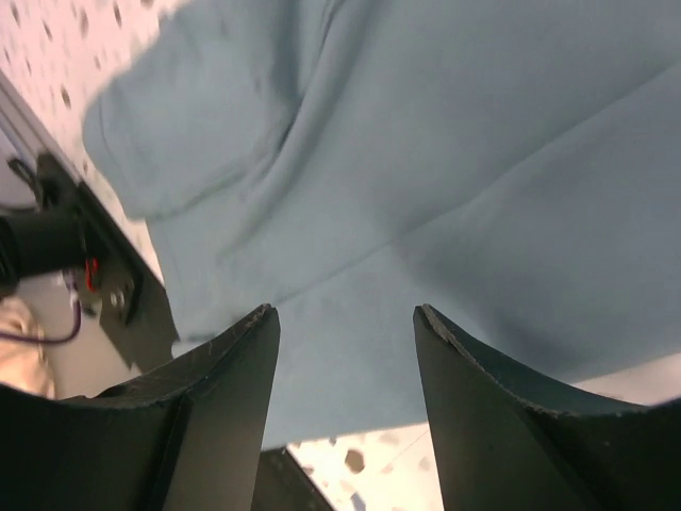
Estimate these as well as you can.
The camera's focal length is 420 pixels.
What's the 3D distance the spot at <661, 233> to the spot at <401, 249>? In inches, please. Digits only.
4.0

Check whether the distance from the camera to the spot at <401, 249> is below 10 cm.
no

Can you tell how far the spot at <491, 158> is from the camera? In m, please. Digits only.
0.168

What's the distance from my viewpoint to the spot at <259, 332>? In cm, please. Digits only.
11.6

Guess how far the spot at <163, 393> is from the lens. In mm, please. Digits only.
70

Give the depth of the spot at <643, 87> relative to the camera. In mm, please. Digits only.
134

